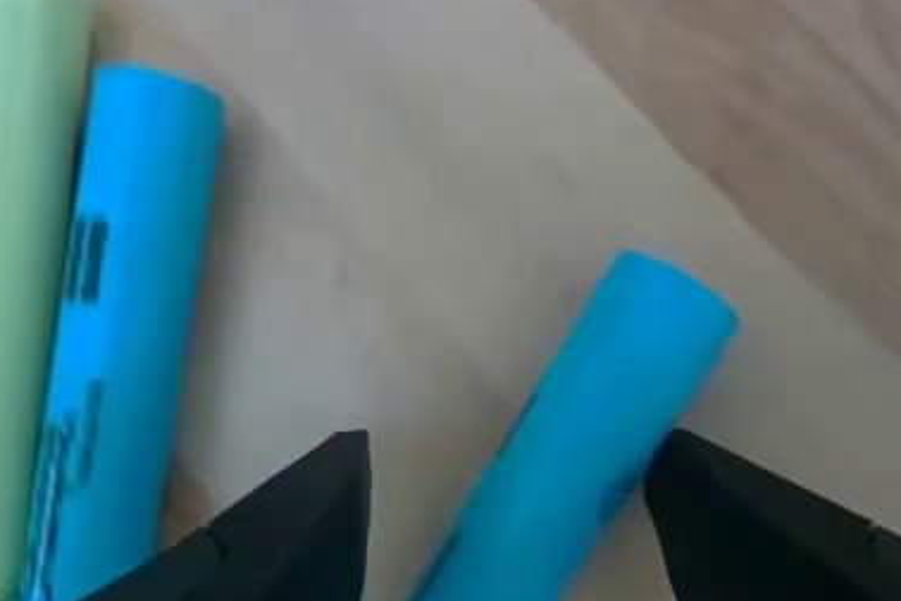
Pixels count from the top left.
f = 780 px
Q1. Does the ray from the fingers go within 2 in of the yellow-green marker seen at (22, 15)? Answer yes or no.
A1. No

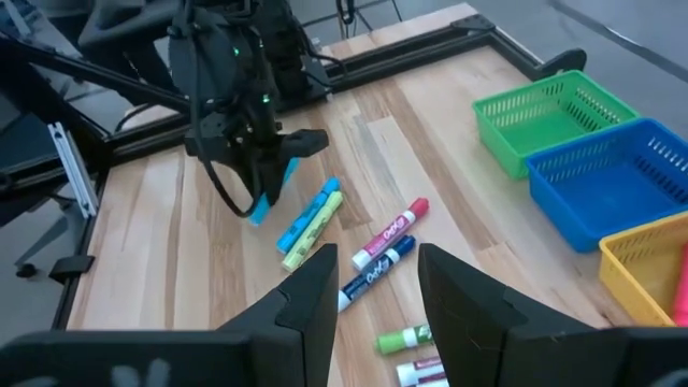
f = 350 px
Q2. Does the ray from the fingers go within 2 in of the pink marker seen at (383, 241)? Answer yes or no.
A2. No

